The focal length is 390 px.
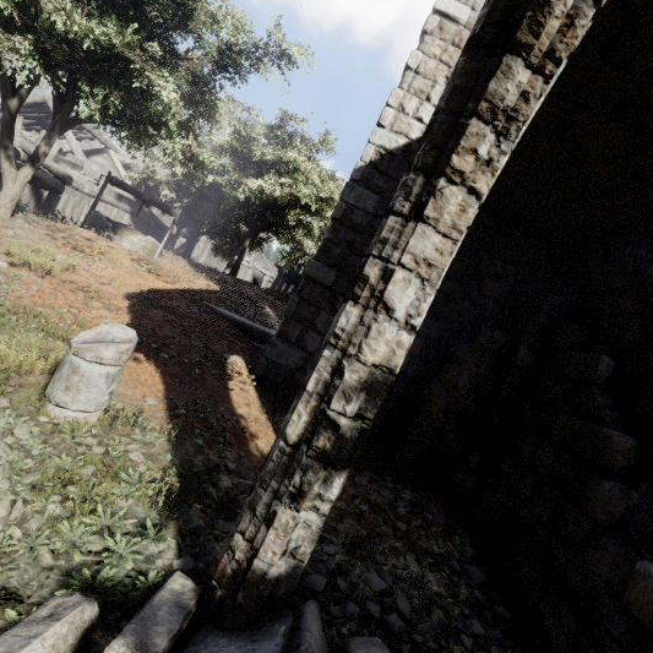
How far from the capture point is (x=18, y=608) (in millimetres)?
2363

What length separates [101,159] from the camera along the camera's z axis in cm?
2584

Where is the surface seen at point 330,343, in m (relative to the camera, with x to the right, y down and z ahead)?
(0.03, 0.11, 2.64)

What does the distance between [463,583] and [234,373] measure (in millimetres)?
4384

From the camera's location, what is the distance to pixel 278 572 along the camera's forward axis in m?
2.57

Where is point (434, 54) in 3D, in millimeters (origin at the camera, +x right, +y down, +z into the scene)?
(2128, -5347, 7473)

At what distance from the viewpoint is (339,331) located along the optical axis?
8.65 feet

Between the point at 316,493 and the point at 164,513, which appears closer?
the point at 316,493

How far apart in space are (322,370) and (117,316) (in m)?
5.50

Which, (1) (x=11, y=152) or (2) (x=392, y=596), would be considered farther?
(1) (x=11, y=152)

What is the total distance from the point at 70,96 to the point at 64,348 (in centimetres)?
605

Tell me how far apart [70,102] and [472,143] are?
9275mm

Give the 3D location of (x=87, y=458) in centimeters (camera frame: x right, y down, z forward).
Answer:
(-207, 115, 355)

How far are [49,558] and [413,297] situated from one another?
9.68ft

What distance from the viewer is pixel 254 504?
265cm

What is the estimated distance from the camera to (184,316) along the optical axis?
813 centimetres

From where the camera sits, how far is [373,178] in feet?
24.6

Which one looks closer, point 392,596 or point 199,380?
point 392,596

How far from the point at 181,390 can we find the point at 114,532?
9.06 ft

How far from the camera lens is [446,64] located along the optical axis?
24.5 ft

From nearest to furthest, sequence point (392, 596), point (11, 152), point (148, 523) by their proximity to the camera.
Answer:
point (148, 523), point (392, 596), point (11, 152)

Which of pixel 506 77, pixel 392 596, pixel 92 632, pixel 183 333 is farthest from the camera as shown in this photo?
pixel 183 333

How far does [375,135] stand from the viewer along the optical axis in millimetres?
7462
